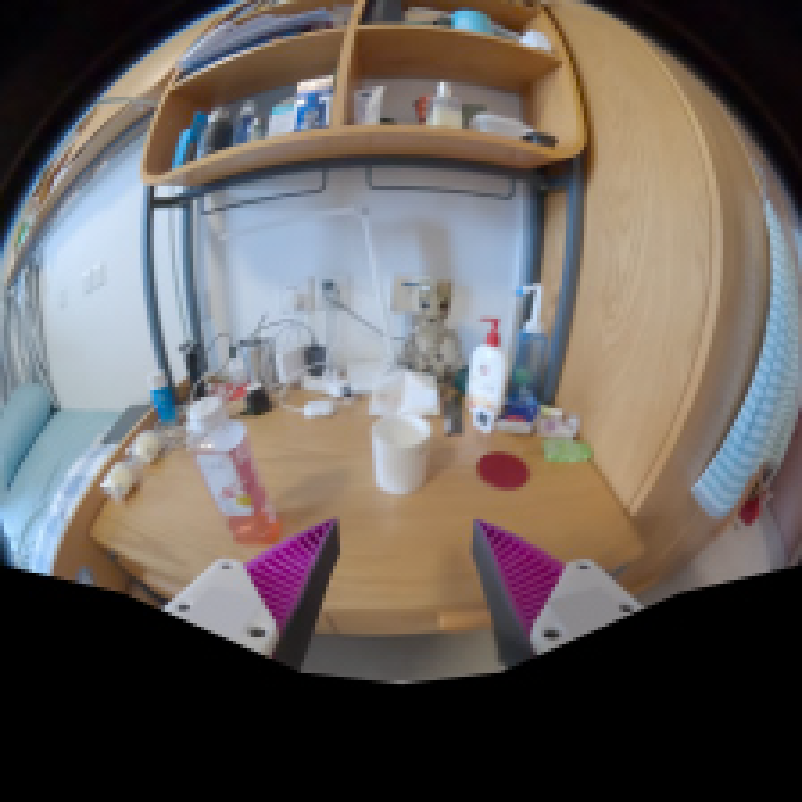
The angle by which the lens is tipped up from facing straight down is 59 degrees.
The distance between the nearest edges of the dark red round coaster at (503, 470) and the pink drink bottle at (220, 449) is 11.5 inches.
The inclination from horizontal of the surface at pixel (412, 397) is 69 degrees.
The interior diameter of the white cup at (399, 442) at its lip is 2.8 inches.
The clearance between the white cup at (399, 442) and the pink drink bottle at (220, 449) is 5.7 inches.
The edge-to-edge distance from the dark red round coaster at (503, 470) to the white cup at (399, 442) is 3.4 inches.
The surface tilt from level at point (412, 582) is 0 degrees.
